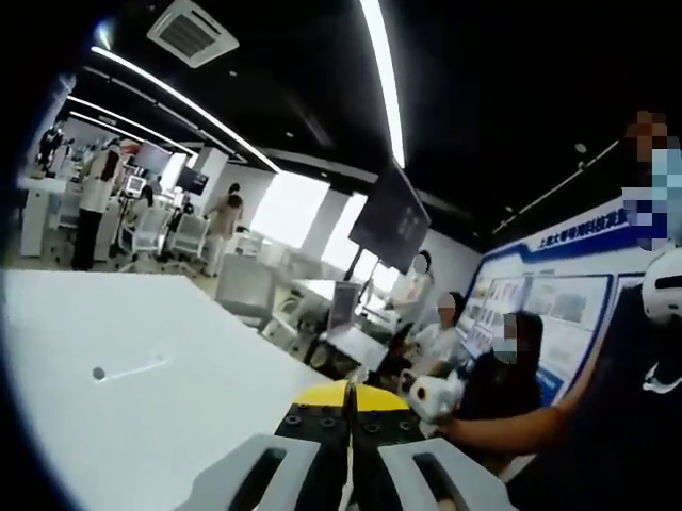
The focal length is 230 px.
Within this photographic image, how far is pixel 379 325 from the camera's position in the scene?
184.7 cm

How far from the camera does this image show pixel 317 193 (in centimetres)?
491.0

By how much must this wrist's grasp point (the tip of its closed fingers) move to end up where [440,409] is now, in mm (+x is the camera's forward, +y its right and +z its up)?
(159, 137, -154)

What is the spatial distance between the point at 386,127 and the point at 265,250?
3.155 metres

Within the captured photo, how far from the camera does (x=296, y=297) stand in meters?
2.318

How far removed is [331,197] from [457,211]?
2752 mm

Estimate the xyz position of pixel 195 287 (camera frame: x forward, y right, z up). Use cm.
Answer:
(94.0, -79.4, -6.1)

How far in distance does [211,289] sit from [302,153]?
310.5cm

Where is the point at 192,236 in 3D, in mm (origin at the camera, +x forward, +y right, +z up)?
(2382, -2101, 512)

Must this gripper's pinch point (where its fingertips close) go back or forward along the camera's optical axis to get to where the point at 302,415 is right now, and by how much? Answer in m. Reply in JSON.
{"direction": "back", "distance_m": 0.050}

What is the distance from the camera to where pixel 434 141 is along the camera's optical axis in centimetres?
220.1

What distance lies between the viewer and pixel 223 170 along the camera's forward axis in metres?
5.214

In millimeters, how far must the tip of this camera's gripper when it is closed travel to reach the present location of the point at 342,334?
944

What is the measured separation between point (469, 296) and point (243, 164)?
20.933 feet

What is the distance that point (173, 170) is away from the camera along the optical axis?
3991 millimetres

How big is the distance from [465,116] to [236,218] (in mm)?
3325

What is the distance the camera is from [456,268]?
164.04 inches

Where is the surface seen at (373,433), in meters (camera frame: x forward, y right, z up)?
(0.062, 0.007, -0.053)

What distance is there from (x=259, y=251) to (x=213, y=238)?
128.1cm

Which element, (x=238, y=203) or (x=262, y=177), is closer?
(x=238, y=203)

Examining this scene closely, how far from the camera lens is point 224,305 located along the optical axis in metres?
1.263

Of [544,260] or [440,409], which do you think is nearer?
[440,409]

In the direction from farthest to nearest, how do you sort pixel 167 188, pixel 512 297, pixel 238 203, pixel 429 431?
pixel 167 188, pixel 238 203, pixel 512 297, pixel 429 431

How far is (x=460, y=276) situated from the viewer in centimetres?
412.6

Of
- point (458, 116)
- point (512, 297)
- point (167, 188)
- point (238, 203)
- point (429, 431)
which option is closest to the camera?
point (429, 431)

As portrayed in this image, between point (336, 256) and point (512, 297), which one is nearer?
point (512, 297)

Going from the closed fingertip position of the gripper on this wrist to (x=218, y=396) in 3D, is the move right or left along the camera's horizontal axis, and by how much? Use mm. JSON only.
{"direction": "left", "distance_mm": 342}
